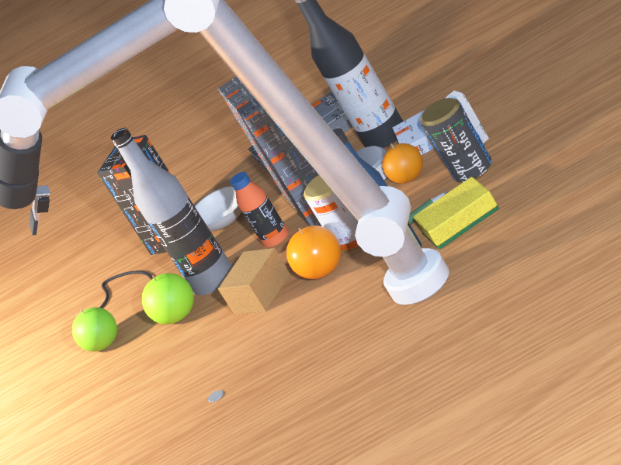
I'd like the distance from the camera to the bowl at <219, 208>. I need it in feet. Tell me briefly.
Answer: The depth of the bowl at <219, 208> is 15 ft.
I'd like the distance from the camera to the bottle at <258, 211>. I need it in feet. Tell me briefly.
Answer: The depth of the bottle at <258, 211> is 14 ft.
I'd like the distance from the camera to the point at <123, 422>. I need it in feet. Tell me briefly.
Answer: The depth of the point at <123, 422> is 13 ft.
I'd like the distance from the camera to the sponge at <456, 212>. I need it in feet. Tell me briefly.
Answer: The depth of the sponge at <456, 212> is 13 ft.
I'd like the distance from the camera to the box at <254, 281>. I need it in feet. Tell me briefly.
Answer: The depth of the box at <254, 281> is 14 ft.
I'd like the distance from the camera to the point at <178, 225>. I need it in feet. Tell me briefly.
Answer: The depth of the point at <178, 225> is 14 ft.
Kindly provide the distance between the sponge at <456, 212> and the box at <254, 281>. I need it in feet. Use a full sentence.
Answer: In the real scene, the sponge at <456, 212> and the box at <254, 281> are separated by 1 ft, point to point.
